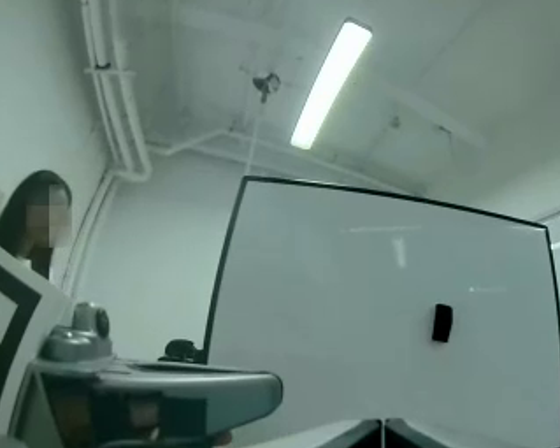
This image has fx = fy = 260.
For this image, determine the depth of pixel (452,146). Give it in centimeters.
261.7 centimeters

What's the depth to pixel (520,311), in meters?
0.588 meters

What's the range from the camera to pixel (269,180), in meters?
0.921 meters

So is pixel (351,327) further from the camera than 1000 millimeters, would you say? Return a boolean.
false

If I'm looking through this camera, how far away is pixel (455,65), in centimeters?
195.2 centimeters

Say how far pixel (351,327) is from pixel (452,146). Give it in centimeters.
286.7 centimeters

